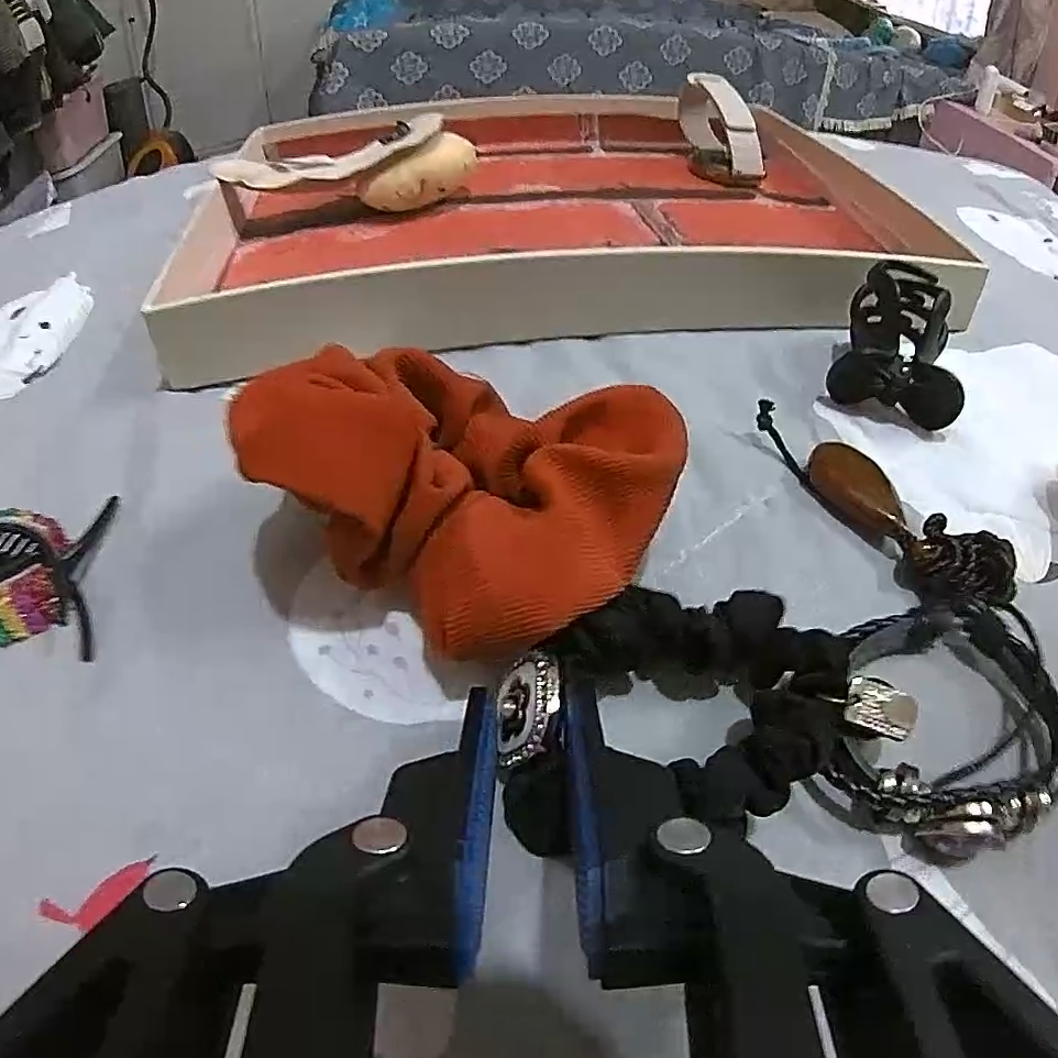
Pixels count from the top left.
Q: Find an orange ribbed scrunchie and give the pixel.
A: (463,489)
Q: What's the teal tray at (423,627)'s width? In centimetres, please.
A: No teal tray in this image.
